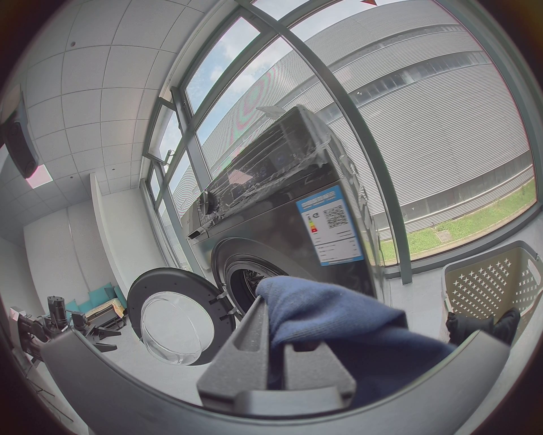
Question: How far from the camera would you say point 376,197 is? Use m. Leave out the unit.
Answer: 0.720

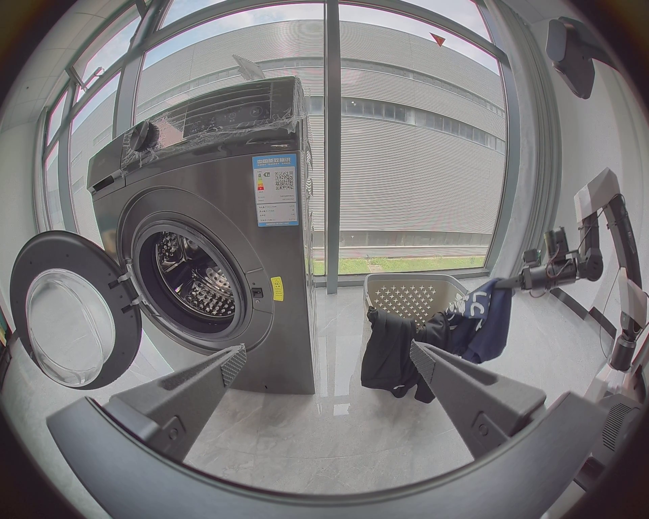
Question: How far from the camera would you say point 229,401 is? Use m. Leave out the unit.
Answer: 0.483

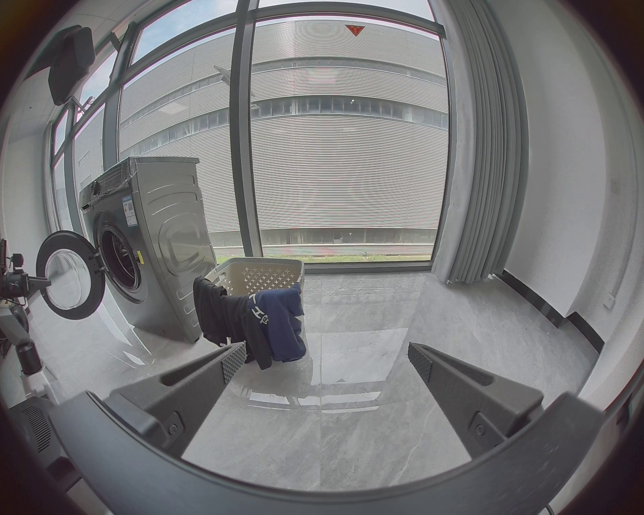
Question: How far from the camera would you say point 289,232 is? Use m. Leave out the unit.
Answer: 1.276

